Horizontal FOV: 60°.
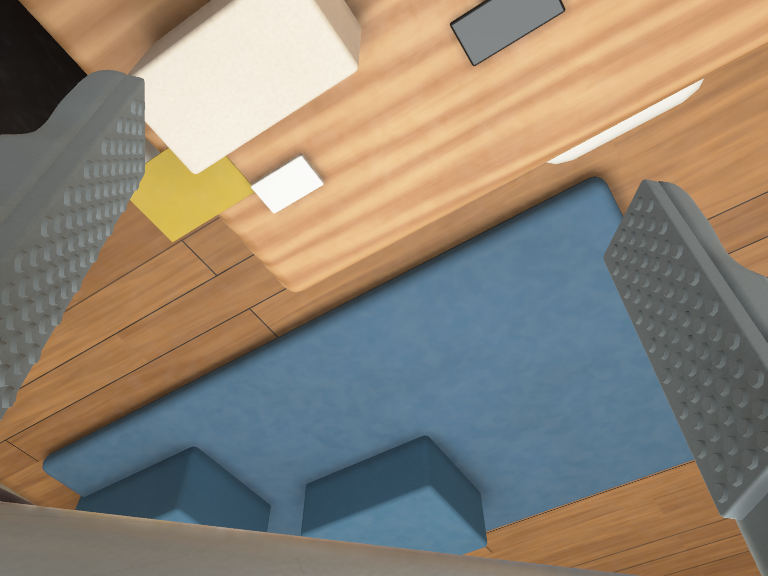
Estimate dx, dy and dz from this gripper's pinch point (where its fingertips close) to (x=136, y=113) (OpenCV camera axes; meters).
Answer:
(-0.049, -0.009, -0.018)

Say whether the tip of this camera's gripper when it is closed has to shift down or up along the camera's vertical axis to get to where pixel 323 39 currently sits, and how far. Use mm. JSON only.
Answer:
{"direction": "up", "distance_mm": 257}

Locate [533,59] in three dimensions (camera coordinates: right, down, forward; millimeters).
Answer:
(208, -318, 930)

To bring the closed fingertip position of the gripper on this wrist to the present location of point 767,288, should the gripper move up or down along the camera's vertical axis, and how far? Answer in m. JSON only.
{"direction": "down", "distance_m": 0.024}

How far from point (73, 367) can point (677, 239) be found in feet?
6.738

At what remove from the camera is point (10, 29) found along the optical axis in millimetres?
1010

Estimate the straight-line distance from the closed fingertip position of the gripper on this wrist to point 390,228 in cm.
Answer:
95.8

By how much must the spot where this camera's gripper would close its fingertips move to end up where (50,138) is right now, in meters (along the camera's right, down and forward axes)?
(-0.054, 0.001, -0.040)

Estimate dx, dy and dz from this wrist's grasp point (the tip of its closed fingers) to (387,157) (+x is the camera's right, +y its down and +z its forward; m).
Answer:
(0.003, -0.176, 0.877)

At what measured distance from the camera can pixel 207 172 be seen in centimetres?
103.2

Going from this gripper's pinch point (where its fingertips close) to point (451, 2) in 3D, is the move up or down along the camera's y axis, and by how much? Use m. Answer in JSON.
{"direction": "up", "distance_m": 0.354}

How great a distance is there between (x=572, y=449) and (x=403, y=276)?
833 millimetres

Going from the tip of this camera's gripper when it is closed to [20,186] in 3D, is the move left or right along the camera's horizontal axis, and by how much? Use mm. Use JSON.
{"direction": "left", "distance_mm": 53}

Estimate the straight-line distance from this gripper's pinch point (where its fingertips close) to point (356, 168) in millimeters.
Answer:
904

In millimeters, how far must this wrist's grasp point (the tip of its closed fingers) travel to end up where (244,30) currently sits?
679

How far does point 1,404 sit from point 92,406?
84.40 inches

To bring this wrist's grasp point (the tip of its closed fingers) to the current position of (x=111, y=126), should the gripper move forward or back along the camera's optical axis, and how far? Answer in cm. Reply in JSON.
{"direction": "back", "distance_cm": 2.9}

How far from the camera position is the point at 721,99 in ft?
4.740

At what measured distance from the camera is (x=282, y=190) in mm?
1042

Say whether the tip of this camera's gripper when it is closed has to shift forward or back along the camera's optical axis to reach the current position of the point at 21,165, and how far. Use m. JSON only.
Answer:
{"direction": "back", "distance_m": 0.048}
